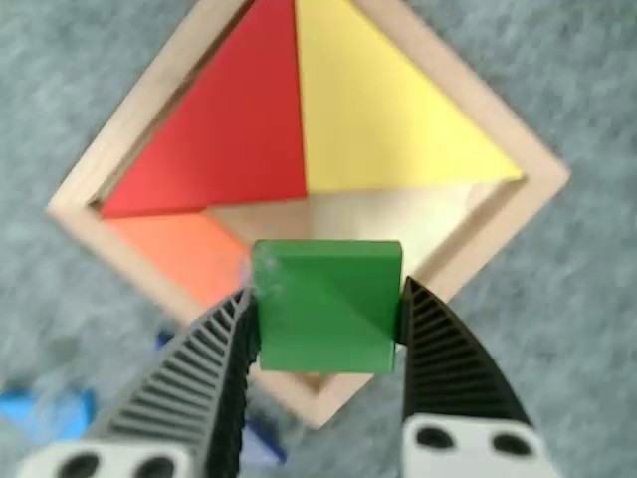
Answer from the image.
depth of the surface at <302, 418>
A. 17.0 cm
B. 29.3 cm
A
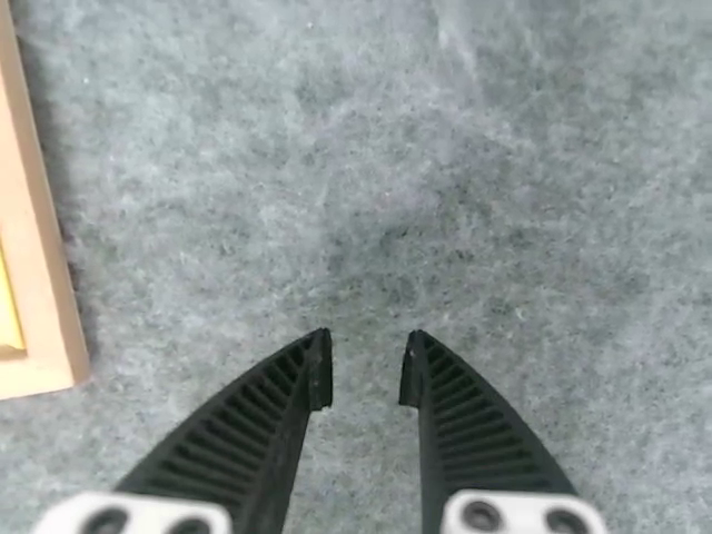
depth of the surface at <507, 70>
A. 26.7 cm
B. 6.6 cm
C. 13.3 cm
C
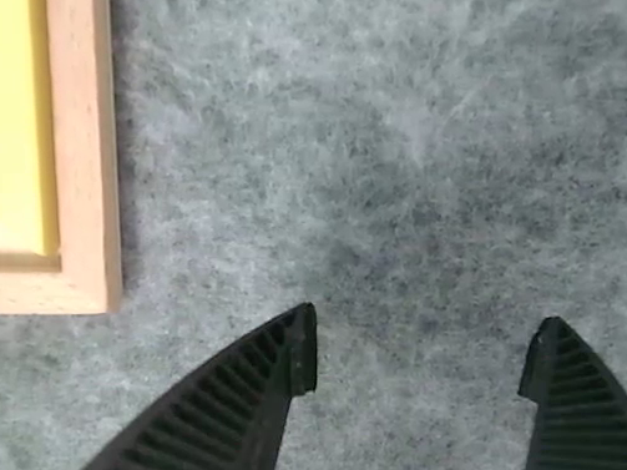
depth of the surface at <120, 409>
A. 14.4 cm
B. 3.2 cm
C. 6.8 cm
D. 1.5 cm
A
